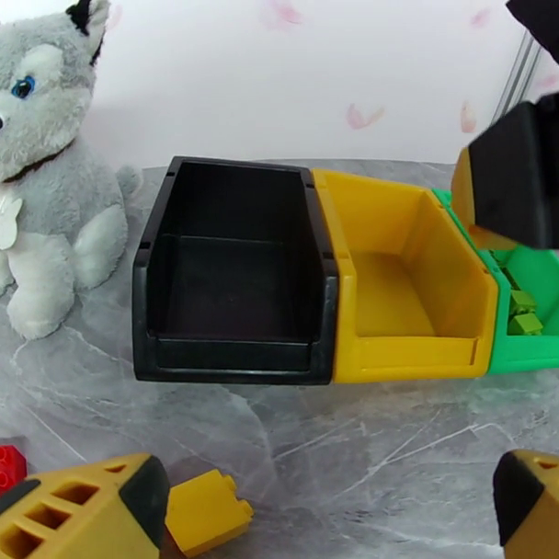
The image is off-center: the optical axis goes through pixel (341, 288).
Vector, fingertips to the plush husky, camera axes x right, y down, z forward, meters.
(-0.182, -0.093, 0.102)
